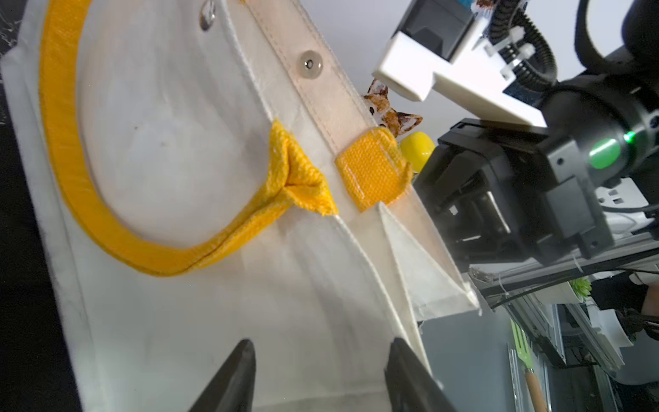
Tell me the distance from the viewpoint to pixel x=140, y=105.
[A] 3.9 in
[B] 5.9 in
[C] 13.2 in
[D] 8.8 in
[B]
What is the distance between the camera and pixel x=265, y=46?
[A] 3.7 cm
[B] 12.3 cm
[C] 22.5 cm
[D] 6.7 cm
[B]
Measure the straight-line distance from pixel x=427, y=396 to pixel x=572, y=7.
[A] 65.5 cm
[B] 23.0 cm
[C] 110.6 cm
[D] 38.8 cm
[A]
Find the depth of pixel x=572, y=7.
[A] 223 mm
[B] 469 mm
[B]
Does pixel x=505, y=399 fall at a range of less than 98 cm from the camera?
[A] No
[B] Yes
[B]
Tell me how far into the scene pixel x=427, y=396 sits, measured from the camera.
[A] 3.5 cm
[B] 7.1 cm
[B]
